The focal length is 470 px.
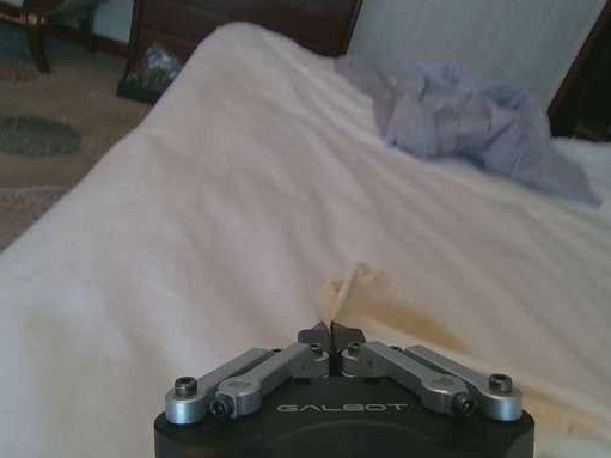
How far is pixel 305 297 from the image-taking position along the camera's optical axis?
12.00 inches

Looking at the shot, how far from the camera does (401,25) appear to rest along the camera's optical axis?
299.9 centimetres

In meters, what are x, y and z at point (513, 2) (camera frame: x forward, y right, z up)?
(2.958, 1.313, 1.426)

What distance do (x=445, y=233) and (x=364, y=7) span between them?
2852 millimetres

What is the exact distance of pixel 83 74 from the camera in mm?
2473

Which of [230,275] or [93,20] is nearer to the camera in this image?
[230,275]

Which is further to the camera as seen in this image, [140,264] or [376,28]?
[376,28]

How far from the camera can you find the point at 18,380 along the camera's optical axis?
0.626 feet

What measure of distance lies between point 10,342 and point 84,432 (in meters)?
0.058

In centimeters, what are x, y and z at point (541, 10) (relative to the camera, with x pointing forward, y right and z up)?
(298.3, 149.9, 139.3)

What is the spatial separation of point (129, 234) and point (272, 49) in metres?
0.866

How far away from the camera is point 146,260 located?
279 mm

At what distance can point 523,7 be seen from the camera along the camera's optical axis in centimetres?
297.6

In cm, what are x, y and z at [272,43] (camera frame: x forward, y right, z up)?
(112.5, -8.0, 44.4)

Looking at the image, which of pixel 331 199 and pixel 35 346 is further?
pixel 331 199

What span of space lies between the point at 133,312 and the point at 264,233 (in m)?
0.131

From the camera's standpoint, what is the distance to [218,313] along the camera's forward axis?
26.4 cm

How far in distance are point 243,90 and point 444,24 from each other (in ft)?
8.886

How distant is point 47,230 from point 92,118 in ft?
6.328

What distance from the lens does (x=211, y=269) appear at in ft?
0.963

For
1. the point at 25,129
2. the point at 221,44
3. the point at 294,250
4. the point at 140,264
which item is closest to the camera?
the point at 140,264

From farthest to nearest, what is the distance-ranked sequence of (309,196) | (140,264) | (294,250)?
(309,196), (294,250), (140,264)

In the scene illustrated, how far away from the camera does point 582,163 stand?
120.3cm
